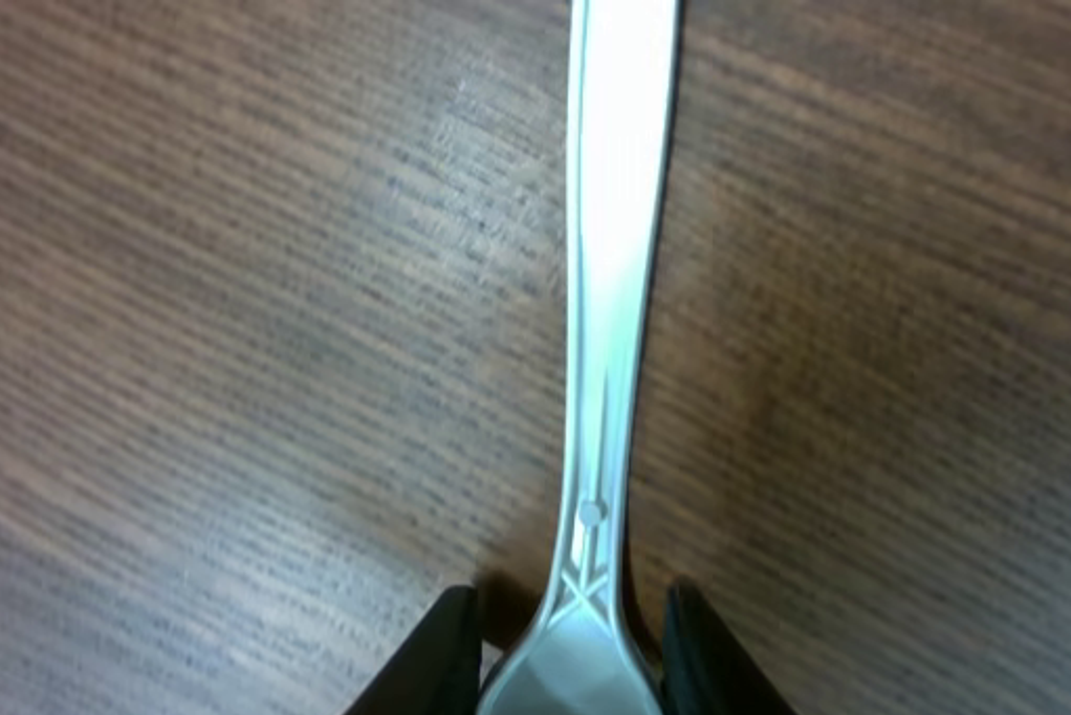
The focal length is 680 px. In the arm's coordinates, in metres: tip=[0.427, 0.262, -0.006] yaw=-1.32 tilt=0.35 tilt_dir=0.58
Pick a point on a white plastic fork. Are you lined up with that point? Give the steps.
White plastic fork: at (566, 703)
Where the gripper would land: (574, 615)
Gap right in the image ≈ -0.001 m
Gap up in the image ≈ -0.013 m
Image right, in the arm's axes = (cos(yaw), sin(yaw)) = (cos(-1.32), sin(-1.32)) = (0.248, -0.969)
Image up, in the arm's axes = (-sin(yaw), cos(yaw)) = (0.969, 0.248)
Move = gap right × image right + gap up × image up = -0.001 × (0.248, -0.969) + (-0.013) × (0.969, 0.248) = (-0.013, -0.002) m
Target = tip + move = (0.427, 0.262) + (-0.013, -0.002) = (0.414, 0.260) m
Length of the move = √((-0.013)² + (-0.002)²) = 0.013 m
Lined up (within 0.02 m)? 0.013 < 0.02, so yes
